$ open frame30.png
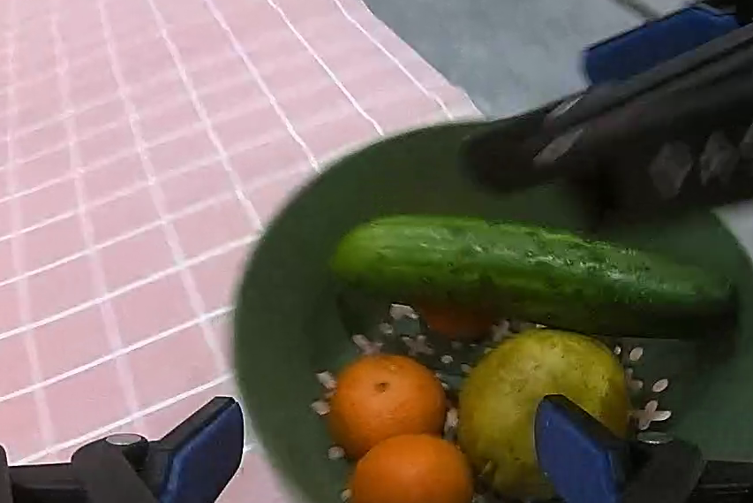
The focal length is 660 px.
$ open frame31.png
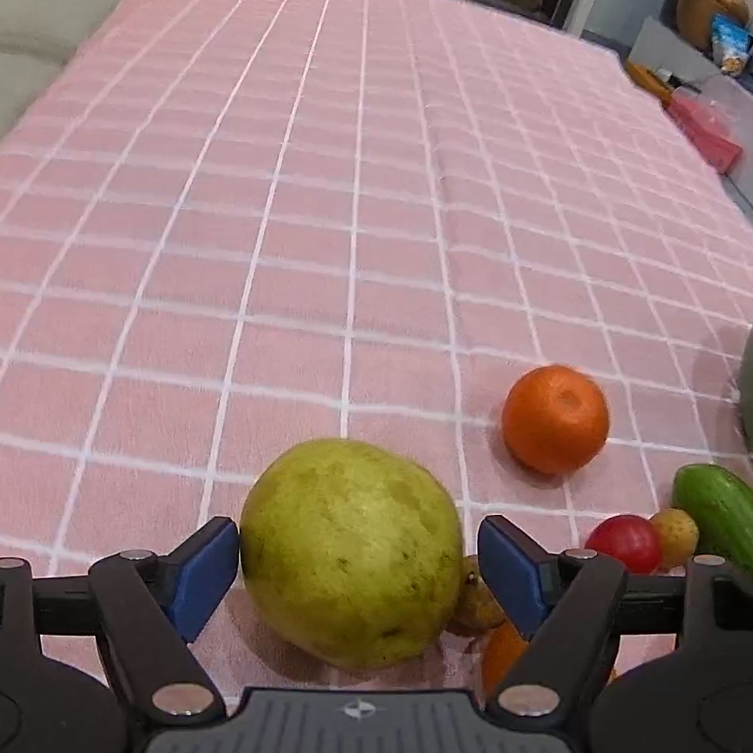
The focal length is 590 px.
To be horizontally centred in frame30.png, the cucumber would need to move left.
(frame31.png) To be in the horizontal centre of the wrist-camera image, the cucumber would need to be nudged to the left.
